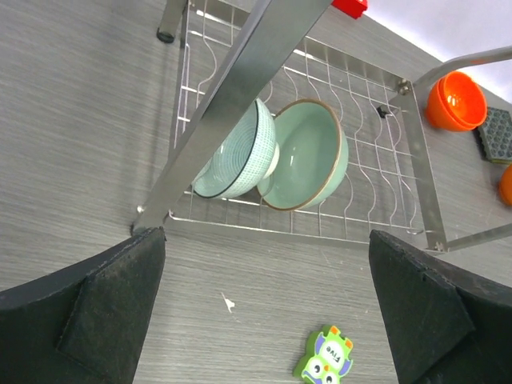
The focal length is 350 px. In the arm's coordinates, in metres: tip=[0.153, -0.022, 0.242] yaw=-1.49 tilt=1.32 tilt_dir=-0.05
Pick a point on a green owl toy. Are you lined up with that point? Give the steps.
Green owl toy: at (325, 364)
Going straight down, the gripper lands at: (157, 297)
Offset right in the picture ≈ 0.185 m
Offset up in the picture ≈ -0.061 m
Picture right, in the arm's axes = (cos(yaw), sin(yaw)) = (cos(-1.49), sin(-1.49)) = (0.081, -0.997)
Picture up, in the arm's axes = (-sin(yaw), cos(yaw)) = (0.997, 0.081)
Move = offset right × picture right + offset up × picture up = 0.185 × (0.081, -0.997) + (-0.061) × (0.997, 0.081) = (-0.046, -0.189) m
Goal = tip + move = (0.153, -0.022) + (-0.046, -0.189) = (0.107, -0.211) m
Distance to move = √((-0.046)² + (-0.189)²) = 0.195 m
Lined up (within 0.02 m)? 0.195 ≥ 0.02, so no
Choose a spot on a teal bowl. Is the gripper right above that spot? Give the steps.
Teal bowl: at (303, 180)
Going straight down, the gripper lands at: (157, 297)
Offset right in the picture ≈ 0.111 m
Offset up in the picture ≈ 0.111 m
Picture right, in the arm's axes = (cos(yaw), sin(yaw)) = (cos(-1.49), sin(-1.49)) = (0.081, -0.997)
Picture up, in the arm's axes = (-sin(yaw), cos(yaw)) = (0.997, 0.081)
Move = offset right × picture right + offset up × picture up = 0.111 × (0.081, -0.997) + 0.111 × (0.997, 0.081) = (0.120, -0.102) m
Goal = tip + move = (0.153, -0.022) + (0.120, -0.102) = (0.273, -0.124) m
Distance to move = √(0.120² + (-0.102)²) = 0.157 m
Lined up (within 0.02 m)? 0.157 ≥ 0.02, so no
